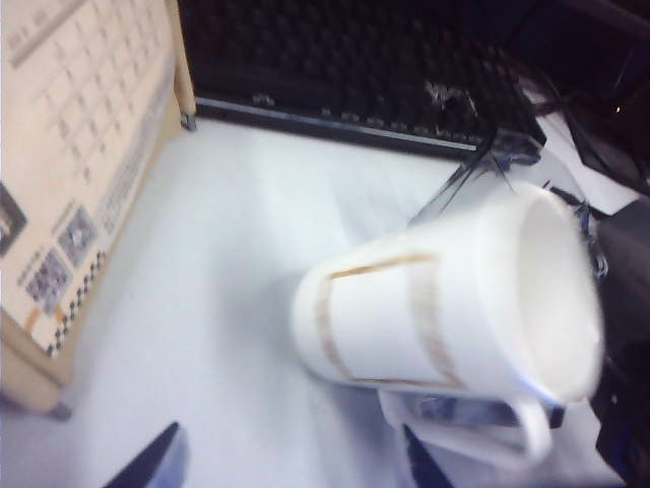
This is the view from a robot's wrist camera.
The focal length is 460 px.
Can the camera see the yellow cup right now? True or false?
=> False
